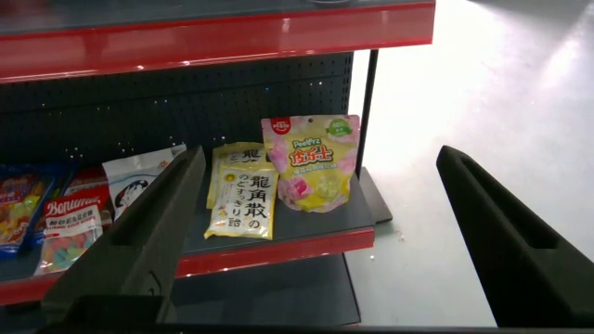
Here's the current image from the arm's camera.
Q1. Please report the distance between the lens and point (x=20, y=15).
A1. 30.4 centimetres

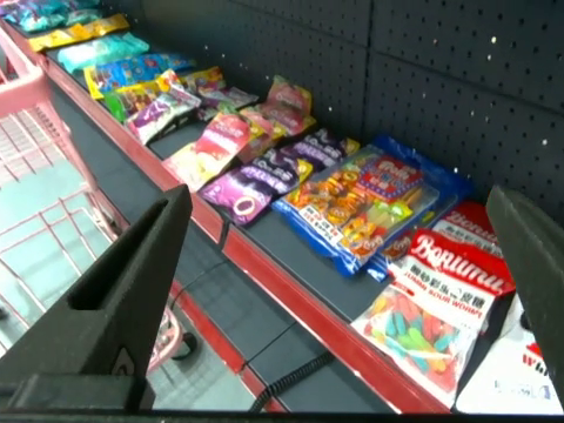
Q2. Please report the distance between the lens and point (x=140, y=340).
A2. 9.2 centimetres

